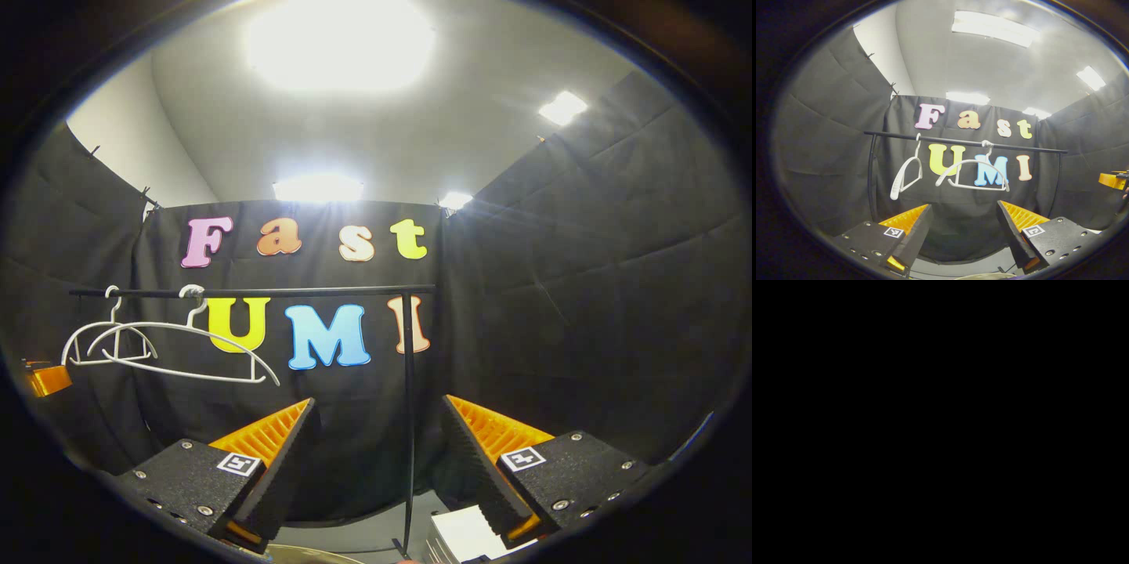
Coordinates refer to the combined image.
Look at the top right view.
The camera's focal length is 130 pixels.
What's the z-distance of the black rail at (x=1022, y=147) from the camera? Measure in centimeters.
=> approx. 42.3 cm
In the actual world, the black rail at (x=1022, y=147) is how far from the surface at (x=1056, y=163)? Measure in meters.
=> approx. 0.919 m
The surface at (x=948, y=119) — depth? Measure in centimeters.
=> approx. 120.9 cm
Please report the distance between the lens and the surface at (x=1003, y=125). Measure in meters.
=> approx. 1.217 m
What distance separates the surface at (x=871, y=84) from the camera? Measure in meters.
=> approx. 0.932 m
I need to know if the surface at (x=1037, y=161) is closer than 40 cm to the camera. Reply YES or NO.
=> NO
